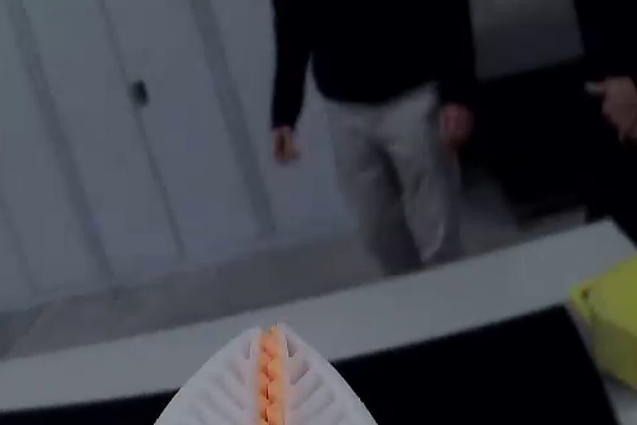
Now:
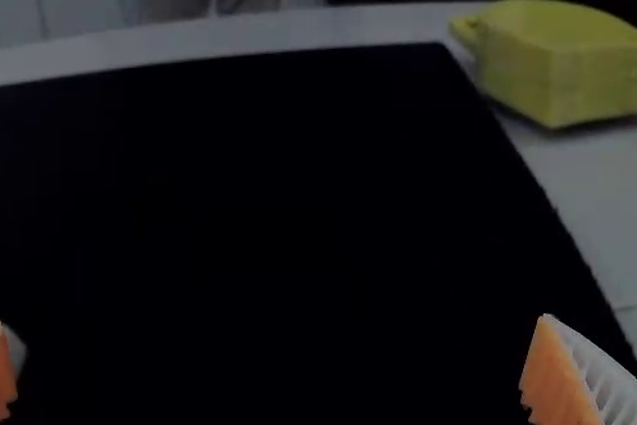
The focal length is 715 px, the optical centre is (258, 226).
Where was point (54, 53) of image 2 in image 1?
[220, 343]
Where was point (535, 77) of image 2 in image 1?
[634, 358]
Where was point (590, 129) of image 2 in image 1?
out of view
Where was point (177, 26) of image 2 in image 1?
[328, 305]
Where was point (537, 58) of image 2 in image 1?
[635, 344]
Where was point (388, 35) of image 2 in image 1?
[515, 299]
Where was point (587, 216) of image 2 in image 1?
out of view
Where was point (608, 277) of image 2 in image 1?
out of view
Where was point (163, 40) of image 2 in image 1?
[319, 326]
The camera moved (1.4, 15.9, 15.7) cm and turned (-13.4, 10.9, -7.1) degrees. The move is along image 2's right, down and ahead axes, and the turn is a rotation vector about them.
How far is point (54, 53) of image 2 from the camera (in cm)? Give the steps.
In image 1: (220, 343)
Lens distortion: too large to triangulate
Depth by eye ≈ 101.8 cm
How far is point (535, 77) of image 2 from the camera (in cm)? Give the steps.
In image 1: (634, 358)
Lens distortion: too large to triangulate
Depth by eye ≈ 60.1 cm
